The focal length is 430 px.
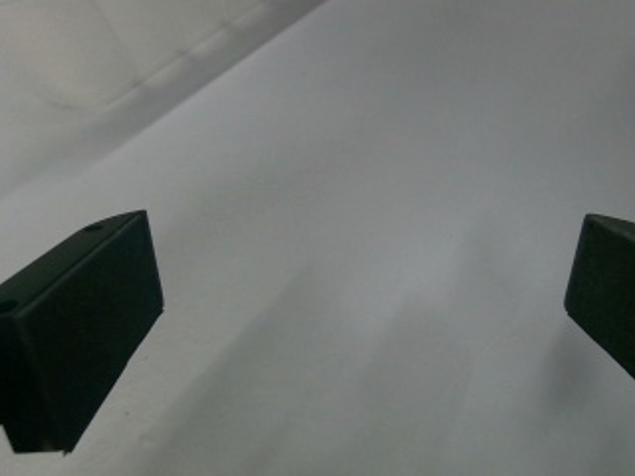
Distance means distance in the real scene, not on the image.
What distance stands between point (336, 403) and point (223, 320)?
0.04 m

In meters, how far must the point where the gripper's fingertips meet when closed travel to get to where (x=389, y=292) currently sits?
0.03

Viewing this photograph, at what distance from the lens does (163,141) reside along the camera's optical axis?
6.72 inches

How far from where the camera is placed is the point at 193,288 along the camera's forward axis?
13.8cm

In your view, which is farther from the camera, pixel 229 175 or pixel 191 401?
pixel 229 175

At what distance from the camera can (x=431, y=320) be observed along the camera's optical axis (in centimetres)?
12.6

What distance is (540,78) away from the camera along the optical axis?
172 mm

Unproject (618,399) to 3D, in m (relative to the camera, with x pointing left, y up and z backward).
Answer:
(-0.080, -0.043, -0.110)

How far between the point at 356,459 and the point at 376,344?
0.03 meters

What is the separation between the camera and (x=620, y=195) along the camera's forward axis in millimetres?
141

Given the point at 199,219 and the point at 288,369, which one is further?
the point at 199,219

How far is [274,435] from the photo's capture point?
0.11 metres

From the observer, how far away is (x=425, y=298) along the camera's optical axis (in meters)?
0.13

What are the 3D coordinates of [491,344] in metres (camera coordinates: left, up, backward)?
(-0.049, -0.030, -0.121)

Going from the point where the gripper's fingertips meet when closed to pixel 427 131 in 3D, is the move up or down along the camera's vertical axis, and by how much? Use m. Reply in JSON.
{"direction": "up", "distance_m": 0.042}

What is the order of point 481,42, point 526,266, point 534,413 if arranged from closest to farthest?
point 534,413, point 526,266, point 481,42

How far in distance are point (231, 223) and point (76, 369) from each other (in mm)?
84

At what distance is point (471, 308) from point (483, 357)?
15 mm

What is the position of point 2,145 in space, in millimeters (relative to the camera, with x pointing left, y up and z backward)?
(127, 37, -177)

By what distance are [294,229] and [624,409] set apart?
4.20 inches

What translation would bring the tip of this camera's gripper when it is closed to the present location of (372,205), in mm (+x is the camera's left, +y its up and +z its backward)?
(-5, 13, -37)

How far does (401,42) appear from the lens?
0.19 meters

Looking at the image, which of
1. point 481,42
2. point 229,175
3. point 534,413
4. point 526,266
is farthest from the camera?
point 481,42

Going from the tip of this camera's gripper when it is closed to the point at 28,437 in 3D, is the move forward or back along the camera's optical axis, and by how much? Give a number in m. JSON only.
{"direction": "back", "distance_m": 0.046}

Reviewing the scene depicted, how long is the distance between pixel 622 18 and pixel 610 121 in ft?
0.22

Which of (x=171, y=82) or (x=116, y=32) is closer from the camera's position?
(x=116, y=32)

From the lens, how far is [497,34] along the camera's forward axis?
18.8 centimetres
